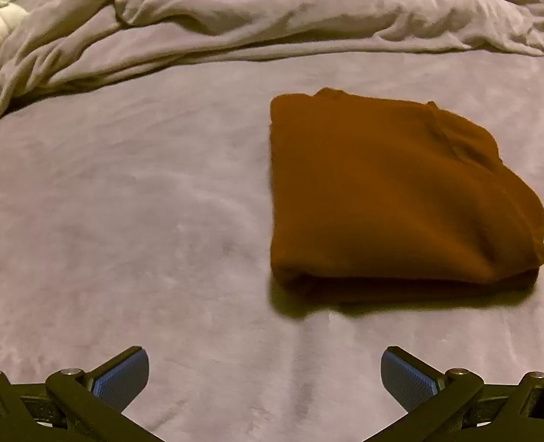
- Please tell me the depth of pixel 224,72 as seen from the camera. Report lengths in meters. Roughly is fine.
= 0.53
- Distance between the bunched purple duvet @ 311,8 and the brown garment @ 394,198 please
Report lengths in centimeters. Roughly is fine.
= 43
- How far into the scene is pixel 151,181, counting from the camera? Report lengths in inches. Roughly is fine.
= 15
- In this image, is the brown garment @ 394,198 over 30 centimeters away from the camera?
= no
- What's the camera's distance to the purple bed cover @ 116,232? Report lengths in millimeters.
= 332
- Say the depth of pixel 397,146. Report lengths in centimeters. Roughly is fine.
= 29
